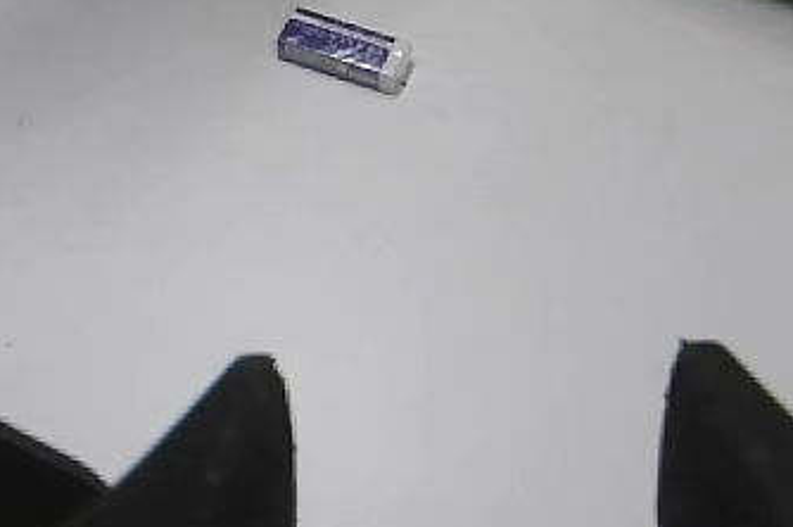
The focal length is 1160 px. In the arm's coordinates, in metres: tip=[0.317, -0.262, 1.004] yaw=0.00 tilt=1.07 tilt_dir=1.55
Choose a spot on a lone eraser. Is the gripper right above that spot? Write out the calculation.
Lone eraser: pixel (345, 48)
Where the gripper would land: below the picture
Offset right in the picture ~ -0.039 m
Offset up in the picture ~ 0.254 m
Picture right, in the arm's axes = (cos(yaw), sin(yaw)) = (cos(0.00), sin(0.00)) = (1.000, 0.000)
Picture up, in the arm's axes = (-sin(yaw), cos(yaw)) = (0.000, 1.000)
Move = offset right * picture right + offset up * picture up = -0.039 * (1.000, 0.000) + 0.254 * (0.000, 1.000) = (-0.039, 0.254) m
Target = tip + move = (0.317, -0.262) + (-0.039, 0.254) = (0.278, -0.008) m
Distance to move = sqrt((-0.039)**2 + 0.254**2) = 0.257 m
Lined up (within 0.02 m)? 0.257 >= 0.02, so no
